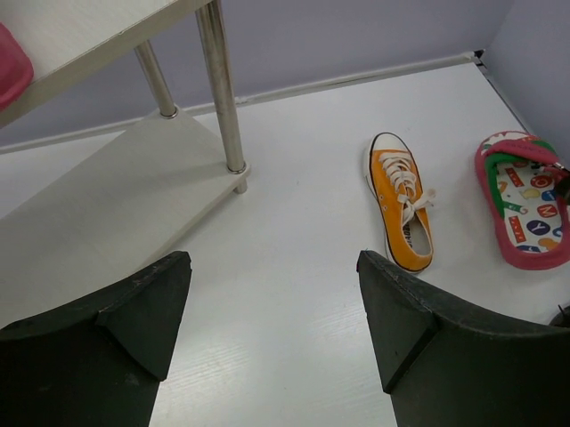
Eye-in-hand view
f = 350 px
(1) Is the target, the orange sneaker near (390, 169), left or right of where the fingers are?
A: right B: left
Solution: A
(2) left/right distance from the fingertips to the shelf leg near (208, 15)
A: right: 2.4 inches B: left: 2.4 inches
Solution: B
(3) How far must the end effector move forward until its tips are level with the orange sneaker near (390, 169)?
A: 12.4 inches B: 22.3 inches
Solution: A
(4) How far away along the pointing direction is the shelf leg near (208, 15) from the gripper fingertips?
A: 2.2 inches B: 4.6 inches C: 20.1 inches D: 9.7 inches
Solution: D
